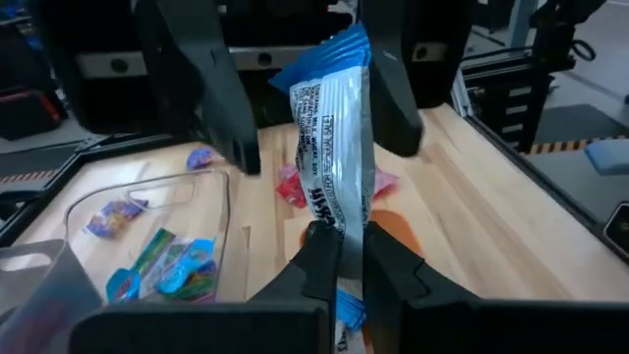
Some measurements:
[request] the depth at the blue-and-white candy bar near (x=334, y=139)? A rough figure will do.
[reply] About 0.09 m from the camera.
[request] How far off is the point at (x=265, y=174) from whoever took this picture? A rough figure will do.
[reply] I'd estimate 0.50 m.
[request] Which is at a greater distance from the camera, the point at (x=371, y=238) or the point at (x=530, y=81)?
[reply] The point at (x=530, y=81), by depth.
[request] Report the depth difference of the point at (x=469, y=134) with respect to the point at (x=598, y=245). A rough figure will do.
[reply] Around 0.19 m deeper.
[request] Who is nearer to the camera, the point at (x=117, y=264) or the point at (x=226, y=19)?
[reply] The point at (x=226, y=19) is nearer.
